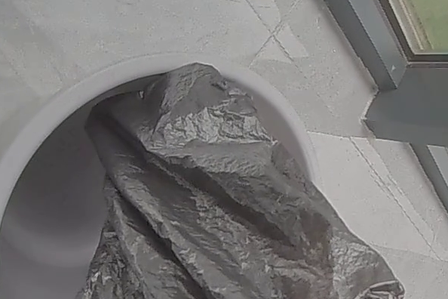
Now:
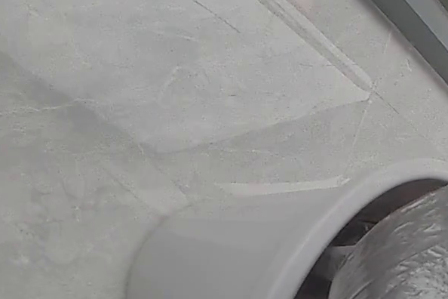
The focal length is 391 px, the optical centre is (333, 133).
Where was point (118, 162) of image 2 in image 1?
[9, 39]
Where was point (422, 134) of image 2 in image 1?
[316, 89]
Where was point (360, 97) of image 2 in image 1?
[259, 39]
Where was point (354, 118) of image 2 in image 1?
[247, 55]
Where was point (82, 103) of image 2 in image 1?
out of view
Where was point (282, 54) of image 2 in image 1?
out of view
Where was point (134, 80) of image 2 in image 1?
out of view
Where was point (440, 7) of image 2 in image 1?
out of view
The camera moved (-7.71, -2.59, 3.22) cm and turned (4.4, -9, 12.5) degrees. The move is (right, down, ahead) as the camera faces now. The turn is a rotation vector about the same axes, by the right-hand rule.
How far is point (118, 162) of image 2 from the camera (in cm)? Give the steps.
In image 1: (9, 39)
Lens distortion: too large to triangulate
Depth by eye ≈ 30.9 cm
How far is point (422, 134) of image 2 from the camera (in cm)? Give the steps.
In image 1: (316, 89)
Lens distortion: small
Without the rotation = (316, 89) rotated by (-4.4, 9, -12.5) degrees = (371, 117)
Parallax in x = 371 − 422 = -51 px
Pixels from centre = 371 − 333 = 38 px
Depth = (focal length × move right − pixels from centre × move ahead) / parallax = (391 × (-7.71) − 38 × 3.22) / (-51) = (-3014.61 − 122.36) / (-51) = -3136.97 / (-51) = 61.5 cm
